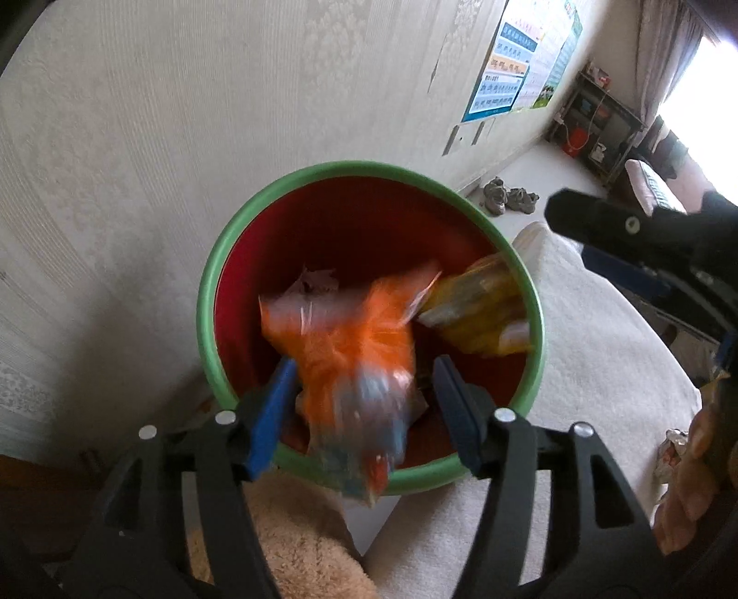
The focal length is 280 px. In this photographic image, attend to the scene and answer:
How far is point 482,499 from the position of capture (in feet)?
0.46

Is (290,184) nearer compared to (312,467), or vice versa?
(312,467)

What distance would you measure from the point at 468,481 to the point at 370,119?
42.3cm

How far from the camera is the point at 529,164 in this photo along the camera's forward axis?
1.36 metres

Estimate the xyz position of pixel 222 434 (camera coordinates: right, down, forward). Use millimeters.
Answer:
(-40, 40, 64)

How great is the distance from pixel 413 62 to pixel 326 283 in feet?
1.10

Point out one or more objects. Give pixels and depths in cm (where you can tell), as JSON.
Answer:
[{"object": "pale patterned wallpapered wall", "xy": [185, 115], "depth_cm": 16.6}, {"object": "cluttered shelf", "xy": [600, 134]}]

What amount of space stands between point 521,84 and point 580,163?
5.635 feet

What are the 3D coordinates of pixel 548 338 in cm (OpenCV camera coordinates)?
(16.4, 4.4, 21.5)

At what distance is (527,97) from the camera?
0.78m

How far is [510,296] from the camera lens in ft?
0.68

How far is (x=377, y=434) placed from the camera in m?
0.10

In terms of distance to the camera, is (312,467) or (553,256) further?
(553,256)

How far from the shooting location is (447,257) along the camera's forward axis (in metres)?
0.27

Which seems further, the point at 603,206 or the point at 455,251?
the point at 455,251

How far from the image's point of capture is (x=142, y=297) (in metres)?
0.25

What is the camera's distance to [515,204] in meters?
1.03

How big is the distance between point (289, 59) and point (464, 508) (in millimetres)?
391
